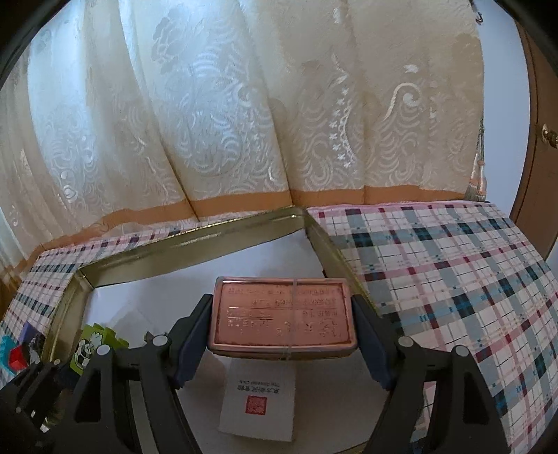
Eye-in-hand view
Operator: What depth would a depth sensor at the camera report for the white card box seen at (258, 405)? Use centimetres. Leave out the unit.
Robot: 9
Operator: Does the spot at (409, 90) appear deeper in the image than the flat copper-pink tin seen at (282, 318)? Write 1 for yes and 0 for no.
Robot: 1
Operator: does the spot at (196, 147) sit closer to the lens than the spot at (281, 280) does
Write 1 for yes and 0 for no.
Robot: 0
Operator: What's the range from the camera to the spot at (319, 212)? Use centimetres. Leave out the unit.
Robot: 28
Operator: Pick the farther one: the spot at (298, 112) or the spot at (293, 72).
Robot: spot at (298, 112)
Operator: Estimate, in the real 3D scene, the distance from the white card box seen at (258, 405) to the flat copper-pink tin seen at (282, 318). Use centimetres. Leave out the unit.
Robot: 5
